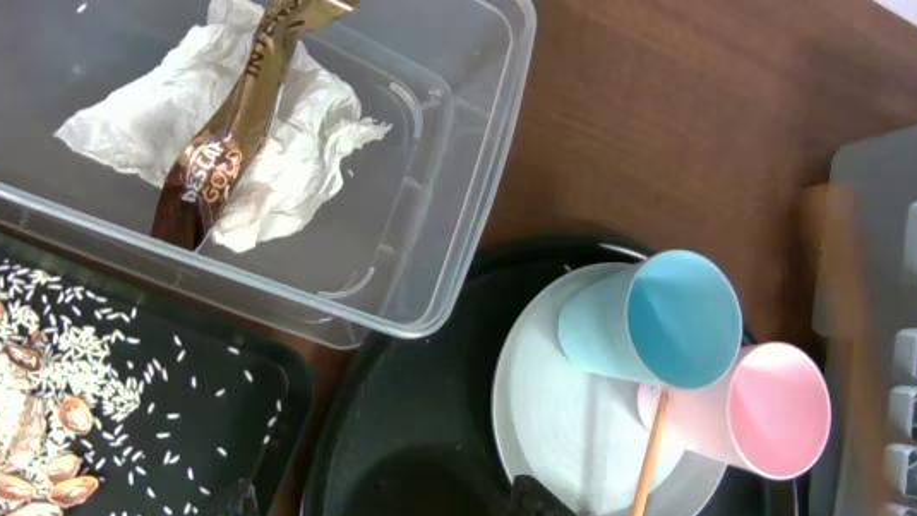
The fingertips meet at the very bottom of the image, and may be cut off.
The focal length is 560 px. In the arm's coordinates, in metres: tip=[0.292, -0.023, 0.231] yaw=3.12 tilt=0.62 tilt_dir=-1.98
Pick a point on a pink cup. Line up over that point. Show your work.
Pink cup: at (780, 408)
Going straight down, the gripper lands at: (278, 411)
Offset right in the picture ≈ 0.280 m
Offset up in the picture ≈ 0.005 m
Picture right, in the arm's axes = (cos(yaw), sin(yaw)) = (cos(3.12), sin(3.12)) = (-1.000, 0.022)
Picture up, in the arm's axes = (-sin(yaw), cos(yaw)) = (-0.022, -1.000)
Move = offset right · picture right + offset up · picture up = 0.280 · (-1.000, 0.022) + 0.005 · (-0.022, -1.000) = (-0.280, 0.001) m
Goal = tip + move = (0.292, -0.023) + (-0.280, 0.001) = (0.012, -0.022) m
Length of the move = √((-0.280)² + 0.001²) = 0.280 m
Lined up to begin with (within 0.02 m)? 0.280 ≥ 0.02, so no
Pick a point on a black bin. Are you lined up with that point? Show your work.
Black bin: at (182, 448)
Going straight down, the gripper lands at: (278, 411)
Offset right in the picture ≈ -0.054 m
Offset up in the picture ≈ -0.020 m
Picture right, in the arm's axes = (cos(yaw), sin(yaw)) = (cos(3.12), sin(3.12)) = (-1.000, 0.022)
Picture up, in the arm's axes = (-sin(yaw), cos(yaw)) = (-0.022, -1.000)
Move = offset right · picture right + offset up · picture up = -0.054 · (-1.000, 0.022) + (-0.020) · (-0.022, -1.000) = (0.054, 0.019) m
Goal = tip + move = (0.292, -0.023) + (0.054, 0.019) = (0.346, -0.004) m
Length of the move = √(0.054² + 0.019²) = 0.057 m
Lined up (within 0.02 m)? 0.057 ≥ 0.02, so no
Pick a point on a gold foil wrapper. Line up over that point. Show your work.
Gold foil wrapper: at (225, 127)
Going straight down, the gripper lands at: (278, 411)
Offset right in the picture ≈ -0.036 m
Offset up in the picture ≈ 0.146 m
Picture right, in the arm's axes = (cos(yaw), sin(yaw)) = (cos(3.12), sin(3.12)) = (-1.000, 0.022)
Picture up, in the arm's axes = (-sin(yaw), cos(yaw)) = (-0.022, -1.000)
Move = offset right · picture right + offset up · picture up = -0.036 · (-1.000, 0.022) + 0.146 · (-0.022, -1.000) = (0.033, -0.147) m
Goal = tip + move = (0.292, -0.023) + (0.033, -0.147) = (0.325, -0.170) m
Length of the move = √(0.033² + (-0.147)²) = 0.151 m
Lined up to begin with (within 0.02 m)? 0.151 ≥ 0.02, so no
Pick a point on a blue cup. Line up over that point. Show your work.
Blue cup: at (681, 318)
Going straight down, the gripper lands at: (278, 411)
Offset right in the picture ≈ 0.225 m
Offset up in the picture ≈ 0.057 m
Picture right, in the arm's axes = (cos(yaw), sin(yaw)) = (cos(3.12), sin(3.12)) = (-1.000, 0.022)
Picture up, in the arm's axes = (-sin(yaw), cos(yaw)) = (-0.022, -1.000)
Move = offset right · picture right + offset up · picture up = 0.225 · (-1.000, 0.022) + 0.057 · (-0.022, -1.000) = (-0.226, -0.052) m
Goal = tip + move = (0.292, -0.023) + (-0.226, -0.052) = (0.066, -0.075) m
Length of the move = √((-0.226)² + (-0.052)²) = 0.232 m
Lined up to begin with (within 0.02 m)? 0.232 ≥ 0.02, so no
